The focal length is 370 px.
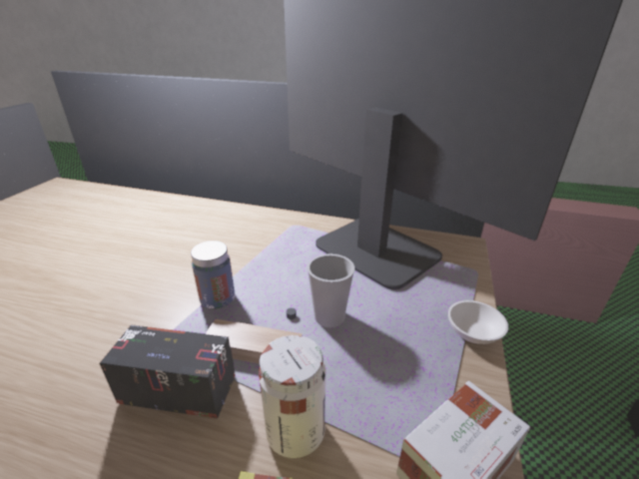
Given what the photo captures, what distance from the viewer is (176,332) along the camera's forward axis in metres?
0.466

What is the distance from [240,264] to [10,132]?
756mm

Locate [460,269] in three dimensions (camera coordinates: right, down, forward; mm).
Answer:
(269, 58, 710)

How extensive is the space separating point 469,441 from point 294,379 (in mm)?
183

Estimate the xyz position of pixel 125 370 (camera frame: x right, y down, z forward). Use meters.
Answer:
(-0.221, 0.149, 0.425)

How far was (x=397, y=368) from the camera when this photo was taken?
51.2 cm

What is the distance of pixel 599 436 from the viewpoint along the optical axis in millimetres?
1328

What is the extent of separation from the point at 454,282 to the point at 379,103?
1.125 ft

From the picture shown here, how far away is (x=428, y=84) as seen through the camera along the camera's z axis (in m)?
0.552

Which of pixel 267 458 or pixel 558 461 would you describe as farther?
pixel 558 461

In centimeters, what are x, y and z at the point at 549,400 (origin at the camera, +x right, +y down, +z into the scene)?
(89.4, 62.6, 145.0)

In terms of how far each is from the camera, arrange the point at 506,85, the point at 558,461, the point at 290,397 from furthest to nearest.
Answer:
the point at 558,461
the point at 506,85
the point at 290,397

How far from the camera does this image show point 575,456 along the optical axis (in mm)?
1268

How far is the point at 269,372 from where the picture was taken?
1.165 feet

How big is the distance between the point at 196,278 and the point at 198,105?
22.92 inches

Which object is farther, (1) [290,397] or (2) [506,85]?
(2) [506,85]

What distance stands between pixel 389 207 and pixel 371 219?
0.134 feet

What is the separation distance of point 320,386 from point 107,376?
0.260 m

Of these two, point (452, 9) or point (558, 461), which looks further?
point (558, 461)

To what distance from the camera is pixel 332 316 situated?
56.3 cm

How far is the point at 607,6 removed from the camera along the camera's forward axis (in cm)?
38.1

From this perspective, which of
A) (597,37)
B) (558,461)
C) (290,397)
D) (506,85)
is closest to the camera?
(290,397)

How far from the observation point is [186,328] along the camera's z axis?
0.575m
